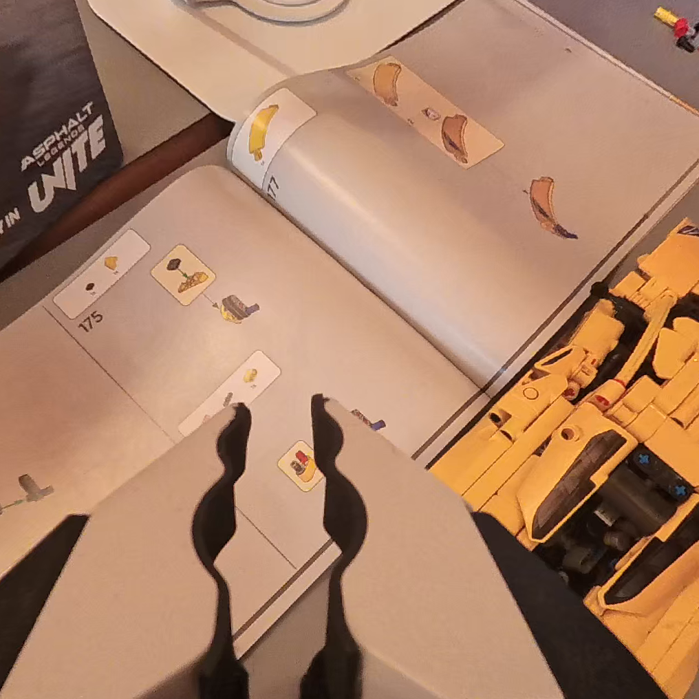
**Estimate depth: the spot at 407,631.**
approximately 6.9 cm

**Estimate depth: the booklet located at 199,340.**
approximately 26.5 cm

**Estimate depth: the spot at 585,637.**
approximately 7.1 cm

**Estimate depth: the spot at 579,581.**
approximately 20.3 cm

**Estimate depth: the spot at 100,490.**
approximately 22.8 cm

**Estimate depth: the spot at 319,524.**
approximately 23.5 cm

